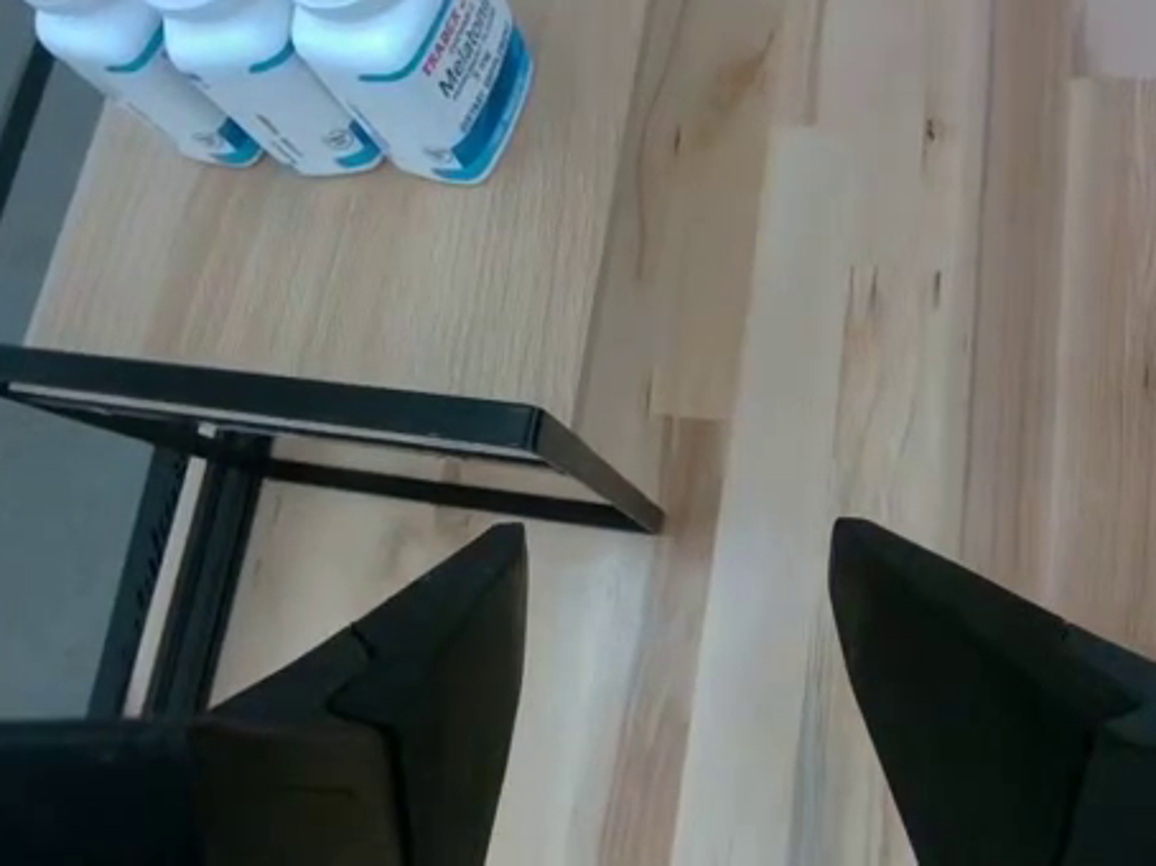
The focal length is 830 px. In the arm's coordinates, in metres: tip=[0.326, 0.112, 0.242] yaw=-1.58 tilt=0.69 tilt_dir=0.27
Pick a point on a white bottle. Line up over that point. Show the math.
White bottle: at (408, 39)
Going straight down, the gripper lands at: (763, 641)
Offset right in the picture ≈ -0.066 m
Offset up in the picture ≈ 0.131 m
Picture right, in the arm's axes = (cos(yaw), sin(yaw)) = (cos(-1.58), sin(-1.58)) = (-0.009, -1.000)
Picture up, in the arm's axes = (-sin(yaw), cos(yaw)) = (1.000, -0.009)
Move = offset right * picture right + offset up * picture up = -0.066 * (-0.009, -1.000) + 0.131 * (1.000, -0.009) = (0.132, 0.065) m
Goal = tip + move = (0.326, 0.112) + (0.132, 0.065) = (0.458, 0.177) m
Length of the move = sqrt(0.132^2 + 0.065^2) = 0.147 m
Lined up already (within 0.02 m)? 0.147 >= 0.02, so no
